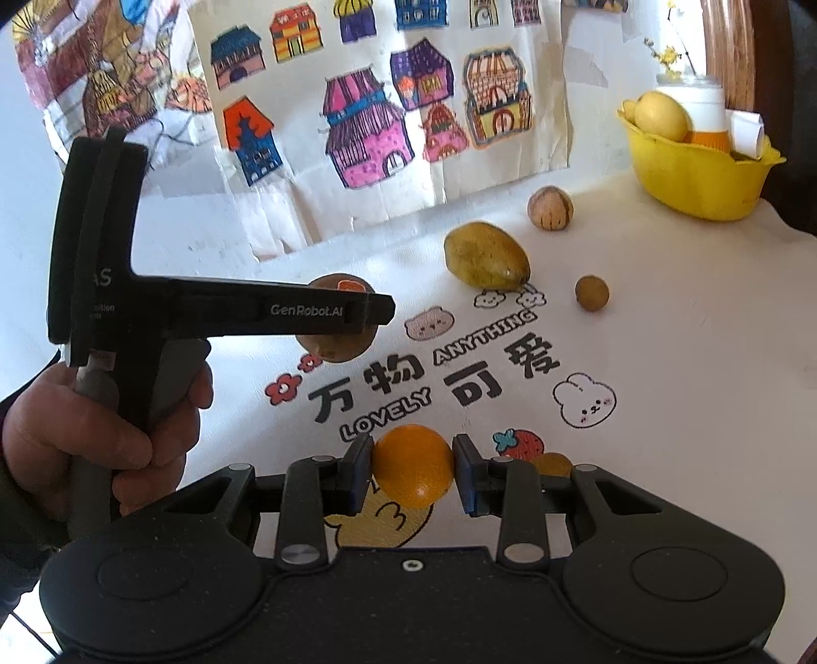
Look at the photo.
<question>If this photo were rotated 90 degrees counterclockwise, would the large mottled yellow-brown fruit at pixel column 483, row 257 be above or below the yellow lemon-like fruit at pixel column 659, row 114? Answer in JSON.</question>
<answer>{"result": "below"}</answer>
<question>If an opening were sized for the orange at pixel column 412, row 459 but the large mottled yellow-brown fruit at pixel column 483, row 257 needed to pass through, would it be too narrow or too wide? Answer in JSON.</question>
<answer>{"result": "too narrow"}</answer>
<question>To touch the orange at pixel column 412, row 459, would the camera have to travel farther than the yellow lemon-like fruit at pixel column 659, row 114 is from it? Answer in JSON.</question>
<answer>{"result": "no"}</answer>
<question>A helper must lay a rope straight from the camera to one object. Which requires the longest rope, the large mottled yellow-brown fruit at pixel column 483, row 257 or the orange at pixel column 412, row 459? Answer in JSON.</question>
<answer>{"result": "the large mottled yellow-brown fruit"}</answer>
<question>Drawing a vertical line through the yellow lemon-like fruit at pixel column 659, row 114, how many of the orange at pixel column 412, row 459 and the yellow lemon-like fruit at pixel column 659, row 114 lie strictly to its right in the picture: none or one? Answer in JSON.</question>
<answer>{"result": "none"}</answer>
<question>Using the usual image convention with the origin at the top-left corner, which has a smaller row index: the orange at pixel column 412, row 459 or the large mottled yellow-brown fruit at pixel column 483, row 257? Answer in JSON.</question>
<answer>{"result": "the large mottled yellow-brown fruit"}</answer>
